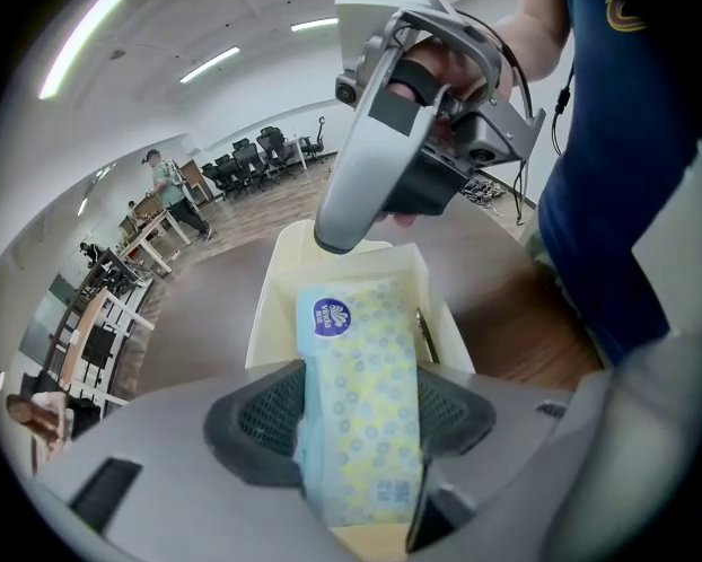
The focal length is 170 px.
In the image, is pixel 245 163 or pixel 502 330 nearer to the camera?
pixel 502 330

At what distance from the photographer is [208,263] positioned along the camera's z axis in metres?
0.369

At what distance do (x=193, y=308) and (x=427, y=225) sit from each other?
49.0cm

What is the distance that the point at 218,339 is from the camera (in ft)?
0.731

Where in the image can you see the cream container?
[272,316]

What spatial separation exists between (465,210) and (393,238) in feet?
0.590

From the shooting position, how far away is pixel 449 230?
26.7cm

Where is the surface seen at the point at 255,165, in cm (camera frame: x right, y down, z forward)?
(-196.2, -238.1, 283.2)

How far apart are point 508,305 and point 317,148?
4.929 meters

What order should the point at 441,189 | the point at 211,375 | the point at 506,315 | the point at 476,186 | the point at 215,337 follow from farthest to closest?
the point at 476,186 > the point at 215,337 > the point at 211,375 > the point at 506,315 > the point at 441,189

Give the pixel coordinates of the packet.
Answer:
(358, 344)

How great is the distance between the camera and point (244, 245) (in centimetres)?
37.9

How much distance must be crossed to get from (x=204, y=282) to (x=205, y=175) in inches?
175.13

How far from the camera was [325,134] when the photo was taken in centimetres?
346.2

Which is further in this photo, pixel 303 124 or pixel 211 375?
pixel 303 124

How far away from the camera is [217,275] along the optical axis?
32.5 cm

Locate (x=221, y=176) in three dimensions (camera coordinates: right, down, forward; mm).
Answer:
(-2885, -2330, 2901)

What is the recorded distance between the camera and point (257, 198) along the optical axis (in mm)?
2946

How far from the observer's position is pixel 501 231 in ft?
0.798
